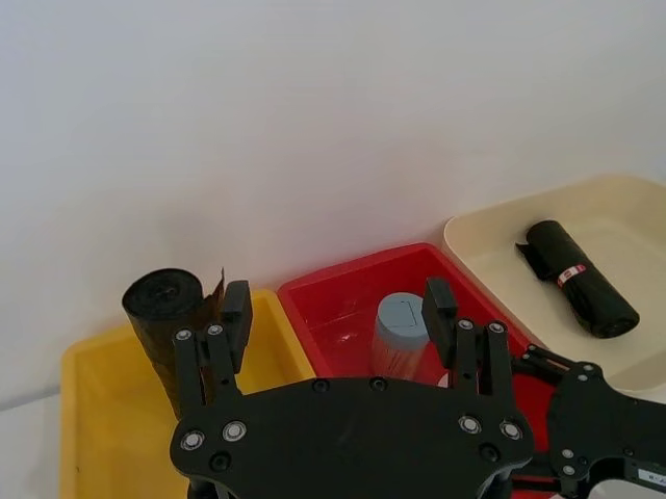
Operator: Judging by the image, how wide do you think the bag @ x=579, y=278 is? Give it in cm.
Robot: About 4.9 cm.
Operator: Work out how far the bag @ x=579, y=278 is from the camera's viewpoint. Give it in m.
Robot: Looks like 0.486 m.
